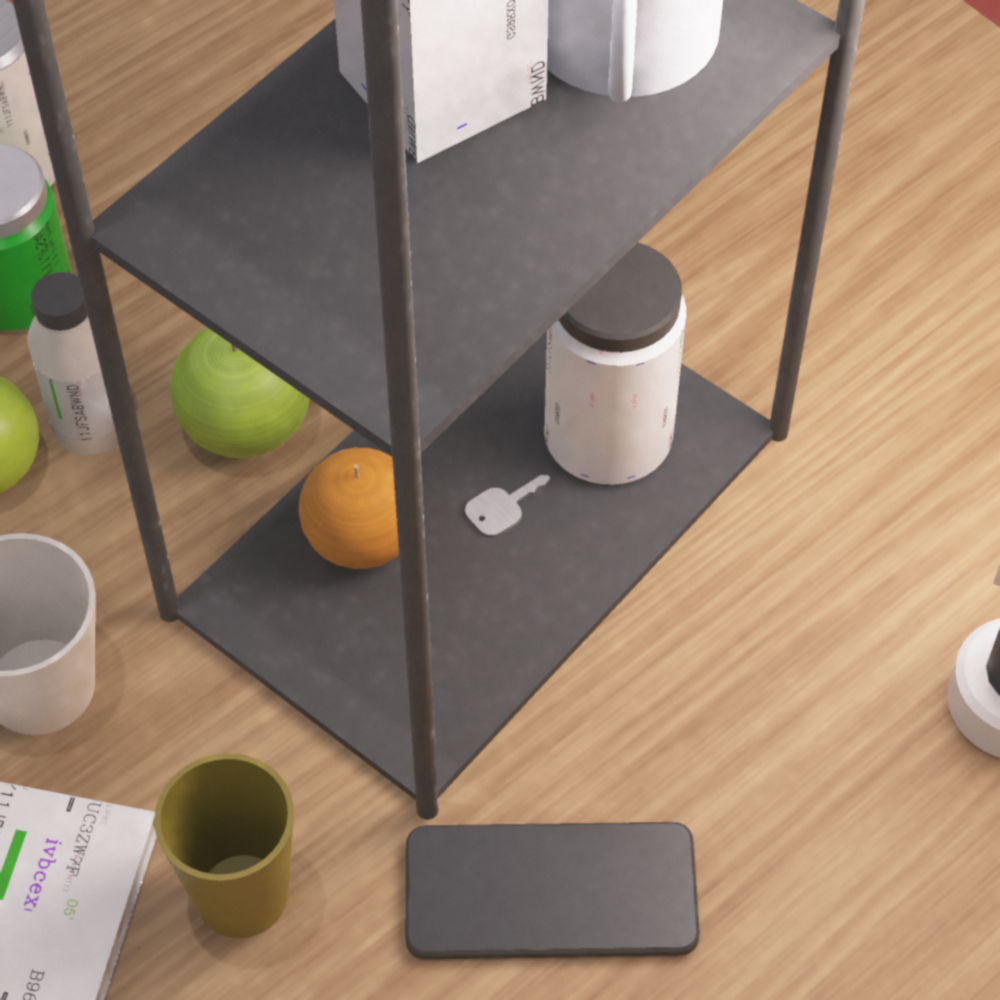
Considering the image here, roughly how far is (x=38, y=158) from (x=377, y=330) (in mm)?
512

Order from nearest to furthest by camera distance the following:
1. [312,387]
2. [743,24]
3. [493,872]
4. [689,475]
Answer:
[312,387], [743,24], [493,872], [689,475]

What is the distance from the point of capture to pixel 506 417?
1349 mm

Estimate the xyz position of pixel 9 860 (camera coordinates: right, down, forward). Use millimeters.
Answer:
(-248, 182, 1186)

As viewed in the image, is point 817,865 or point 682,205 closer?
point 817,865

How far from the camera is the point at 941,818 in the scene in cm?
121.8

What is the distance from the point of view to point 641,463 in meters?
1.31

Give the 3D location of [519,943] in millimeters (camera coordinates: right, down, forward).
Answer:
(10, 221, 1172)

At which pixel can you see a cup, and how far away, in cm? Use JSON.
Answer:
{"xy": [228, 837], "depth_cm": 118.8}

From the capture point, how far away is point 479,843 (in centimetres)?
120.2

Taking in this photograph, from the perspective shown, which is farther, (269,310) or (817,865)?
(817,865)

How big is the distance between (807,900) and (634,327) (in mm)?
306

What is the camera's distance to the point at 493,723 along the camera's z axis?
4.069 ft

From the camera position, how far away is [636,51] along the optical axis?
3.391 feet

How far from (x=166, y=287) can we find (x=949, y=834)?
1.659ft

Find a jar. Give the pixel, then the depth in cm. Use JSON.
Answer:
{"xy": [617, 371], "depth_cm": 122.8}

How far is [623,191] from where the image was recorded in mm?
1027

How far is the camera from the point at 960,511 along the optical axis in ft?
4.34

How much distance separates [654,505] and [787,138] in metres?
0.30
